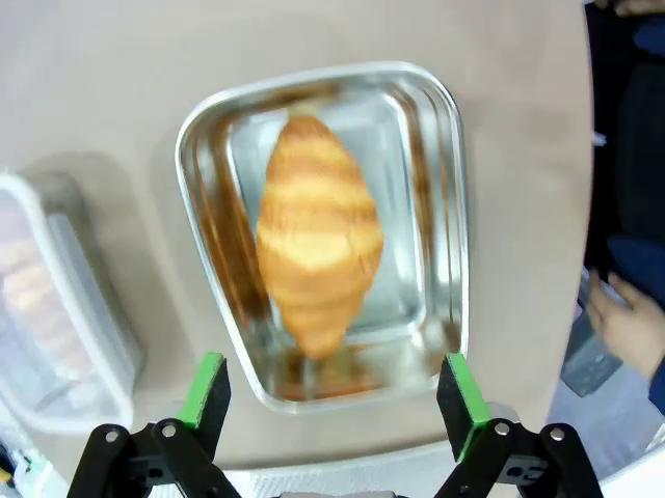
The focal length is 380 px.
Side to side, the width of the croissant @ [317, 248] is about 6.6 cm.
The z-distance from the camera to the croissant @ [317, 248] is 18.0 cm.
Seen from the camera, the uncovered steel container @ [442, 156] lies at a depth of 17.8 cm.
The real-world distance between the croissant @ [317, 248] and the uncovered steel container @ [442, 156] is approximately 7.7 cm.
